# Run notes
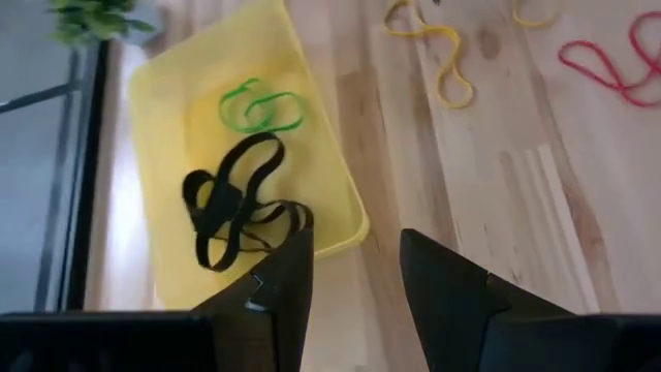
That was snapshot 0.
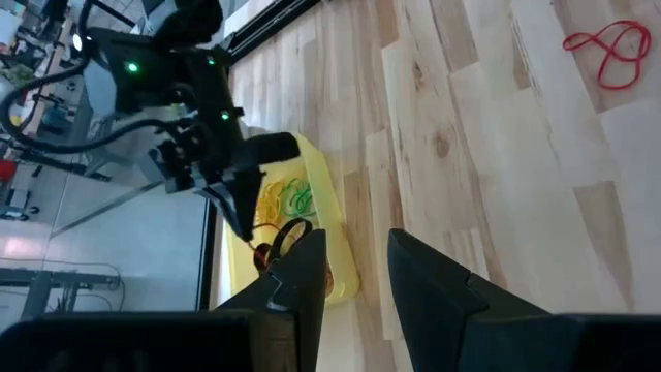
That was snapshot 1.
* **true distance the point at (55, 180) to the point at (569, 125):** 554.2 cm
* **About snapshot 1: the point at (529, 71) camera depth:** 38.0 cm
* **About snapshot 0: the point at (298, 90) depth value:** 36.4 cm
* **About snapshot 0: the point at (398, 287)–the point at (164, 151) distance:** 28.2 cm
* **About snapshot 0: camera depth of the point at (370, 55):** 35.0 cm
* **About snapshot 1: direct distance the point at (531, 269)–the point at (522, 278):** 1.3 cm
